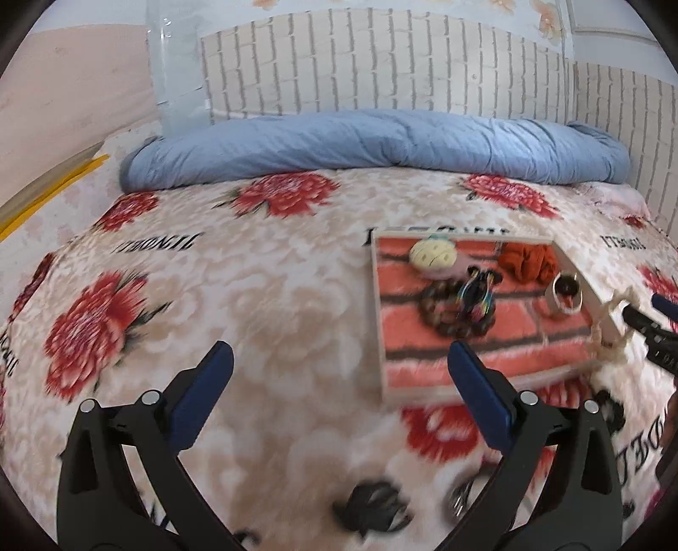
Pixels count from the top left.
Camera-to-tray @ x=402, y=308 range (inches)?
11.3 inches
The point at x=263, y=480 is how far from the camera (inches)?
5.9 inches
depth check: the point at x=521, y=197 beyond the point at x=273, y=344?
yes
